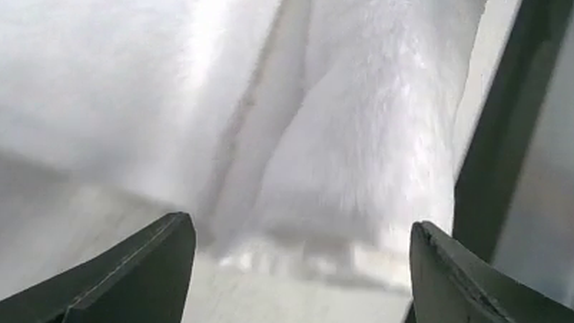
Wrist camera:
Question: In the left-right direction, how far is the towel at (x=185, y=13) from the fingers (cm)? Round it.
Answer: 5 left

Question: Along the approach axis only, how far from the fingertips to the towel at (x=185, y=13) (cm)? Round it. Digits only.
Answer: 9

